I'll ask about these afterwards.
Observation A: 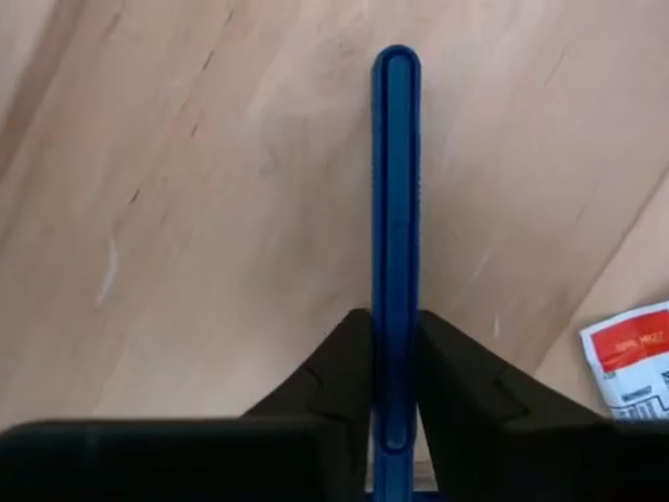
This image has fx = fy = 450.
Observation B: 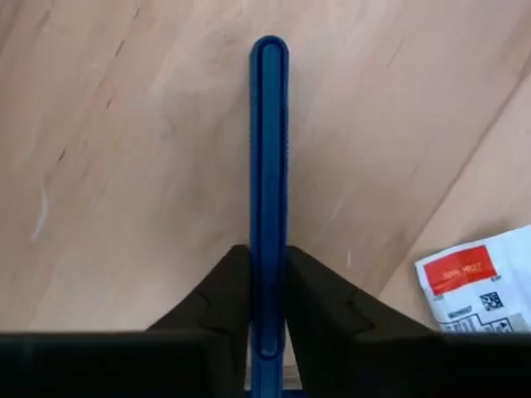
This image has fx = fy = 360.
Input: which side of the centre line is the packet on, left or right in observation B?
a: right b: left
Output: a
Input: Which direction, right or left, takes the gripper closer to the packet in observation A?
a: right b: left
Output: a
